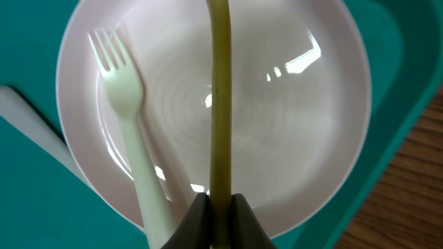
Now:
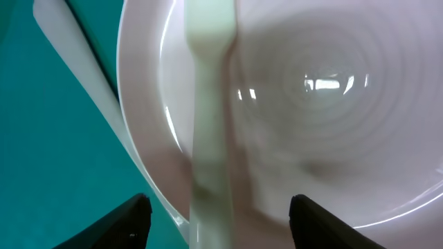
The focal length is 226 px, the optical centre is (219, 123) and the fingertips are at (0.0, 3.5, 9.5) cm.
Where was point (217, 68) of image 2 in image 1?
[134, 120]
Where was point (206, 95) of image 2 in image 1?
[131, 140]
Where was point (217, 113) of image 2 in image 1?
[142, 151]
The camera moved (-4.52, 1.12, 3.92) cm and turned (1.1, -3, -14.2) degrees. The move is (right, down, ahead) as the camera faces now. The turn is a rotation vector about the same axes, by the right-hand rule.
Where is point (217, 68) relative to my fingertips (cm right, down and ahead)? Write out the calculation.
Match in image 1: (134, 120)
Lens distortion: small
Without the rotation = (134, 120) rotated by (-1.1, 3, 14.2) degrees = (150, 105)
Parallax in x = 150 - 217 = -67 px
Pixels from centre = 150 - 219 = -69 px
Depth = (focal length * move right - pixels from centre * move ahead) / parallax = (226 * (-4.52) - (-69) * 3.92) / (-67) = (-1021.52 - (-270.48)) / (-67) = -751.04 / (-67) = 11.2 cm
Right of the camera = (x - centre x) * depth / focal length = (217 - 219) * 11.2 / 226 = -0.1 cm
Down from the camera = (y - centre y) * depth / focal length = (68 - 123) * 11.2 / 226 = -2.7 cm
Offset = (right, down, depth) - fingertips = (-0.1, -2.7, 11.2) - (0.0, 3.5, 9.5) = (-0.1, -6.2, 1.7) cm
Between the fingers? no
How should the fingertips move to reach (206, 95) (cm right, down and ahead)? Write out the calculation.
Match in image 1: (131, 140)
Lens distortion: small
Without the rotation = (131, 140) rotated by (-1.1, 3, 14.2) degrees = (142, 124)
Parallax in x = 142 - 206 = -64 px
Pixels from centre = 142 - 219 = -77 px
Depth = (focal length * move right - pixels from centre * move ahead) / parallax = (226 * (-4.52) - (-77) * 3.92) / (-64) = (-1021.52 - (-301.84)) / (-64) = -719.68 / (-64) = 11.2 cm
Right of the camera = (x - centre x) * depth / focal length = (206 - 219) * 11.2 / 226 = -0.6 cm
Down from the camera = (y - centre y) * depth / focal length = (95 - 123) * 11.2 / 226 = -1.4 cm
Offset = (right, down, depth) - fingertips = (-0.6, -1.4, 11.2) - (0.0, 3.5, 9.5) = (-0.6, -4.9, 1.7) cm
Between the fingers? no
